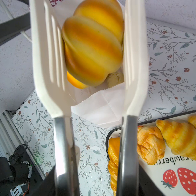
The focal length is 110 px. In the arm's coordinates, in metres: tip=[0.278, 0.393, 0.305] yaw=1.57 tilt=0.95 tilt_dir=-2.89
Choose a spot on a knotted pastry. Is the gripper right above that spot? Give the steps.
Knotted pastry: pixel (150, 145)
Spot straight below the gripper: (126, 152)
Gap right in the image ≈ 0.066 m
Gap up in the image ≈ 0.014 m
Image right, in the arm's axes = (cos(yaw), sin(yaw)) = (cos(1.57), sin(1.57)) = (0.001, 1.000)
Image up, in the arm's axes = (-sin(yaw), cos(yaw)) = (-1.000, 0.001)
Move = gap right × image right + gap up × image up = 0.066 × (0.001, 1.000) + 0.014 × (-1.000, 0.001) = (-0.014, 0.066) m
Goal = tip + move = (0.278, 0.393) + (-0.014, 0.066) = (0.264, 0.459) m
Distance to move = √((-0.014)² + 0.066²) = 0.067 m
Lined up (within 0.02 m)? 0.067 ≥ 0.02, so no
